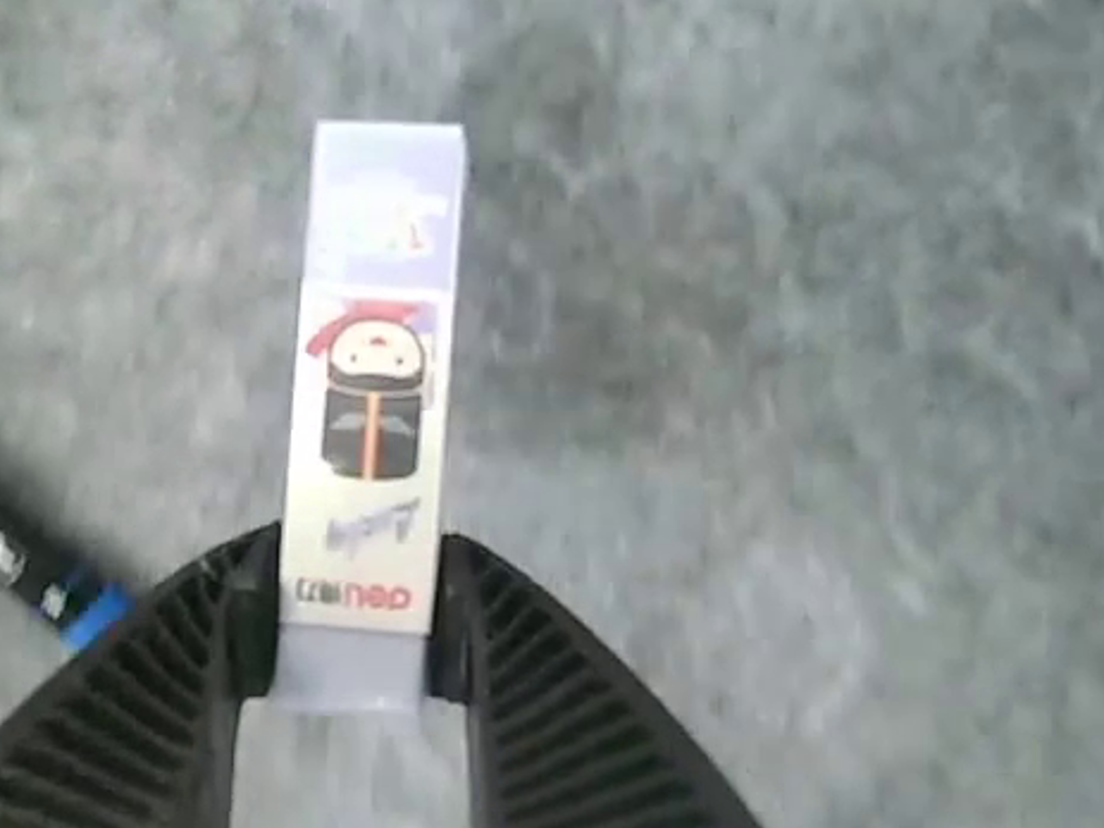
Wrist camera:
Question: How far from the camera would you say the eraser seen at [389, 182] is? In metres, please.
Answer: 0.119 metres

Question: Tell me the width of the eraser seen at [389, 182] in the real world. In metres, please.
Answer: 0.017 metres

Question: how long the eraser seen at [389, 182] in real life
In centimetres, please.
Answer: 6.5 centimetres

